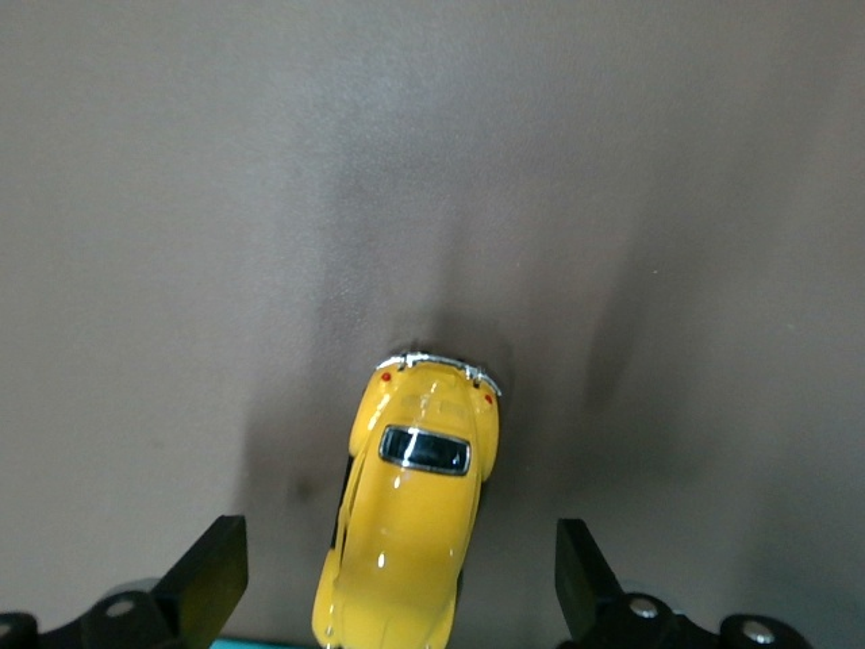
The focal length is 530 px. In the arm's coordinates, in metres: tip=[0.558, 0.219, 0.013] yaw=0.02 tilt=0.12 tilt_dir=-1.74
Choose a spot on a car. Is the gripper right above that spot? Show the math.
Car: pixel (412, 509)
Where the gripper would land: (403, 528)
Error right in the image ≈ 0.004 m
Error up in the image ≈ 0.019 m
Image right, in the arm's axes = (cos(yaw), sin(yaw)) = (cos(0.02), sin(0.02)) = (1.000, 0.020)
Image up, in the arm's axes = (-sin(yaw), cos(yaw)) = (-0.020, 1.000)
Move = error right × image right + error up × image up = 0.004 × (1.000, 0.020) + 0.019 × (-0.020, 1.000) = (0.004, 0.019) m
New position = tip + move = (0.558, 0.219) + (0.004, 0.019) = (0.562, 0.238) m
Length of the move = √(0.004² + 0.019²) = 0.019 m
Lined up (within 0.02 m)? 0.019 < 0.02, so yes
